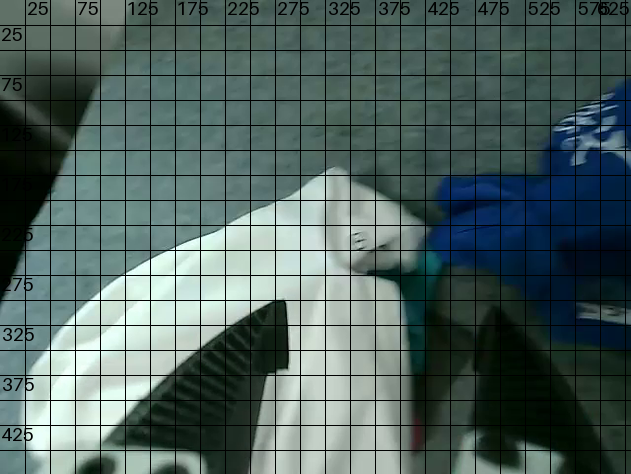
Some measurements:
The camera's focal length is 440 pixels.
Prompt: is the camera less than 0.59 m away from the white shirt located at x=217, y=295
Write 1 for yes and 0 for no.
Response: 1

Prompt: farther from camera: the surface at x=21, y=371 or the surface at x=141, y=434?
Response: the surface at x=21, y=371

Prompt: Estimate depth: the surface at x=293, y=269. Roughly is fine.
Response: approximately 0.26 m

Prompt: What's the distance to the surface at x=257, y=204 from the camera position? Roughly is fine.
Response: approximately 0.39 m

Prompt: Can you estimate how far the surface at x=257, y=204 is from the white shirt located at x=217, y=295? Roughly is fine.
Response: approximately 0.13 m

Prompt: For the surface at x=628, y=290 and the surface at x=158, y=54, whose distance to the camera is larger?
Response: the surface at x=158, y=54

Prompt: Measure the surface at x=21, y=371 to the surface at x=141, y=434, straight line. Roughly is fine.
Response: approximately 0.42 m

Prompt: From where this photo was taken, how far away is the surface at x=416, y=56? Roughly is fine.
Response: approximately 0.38 m

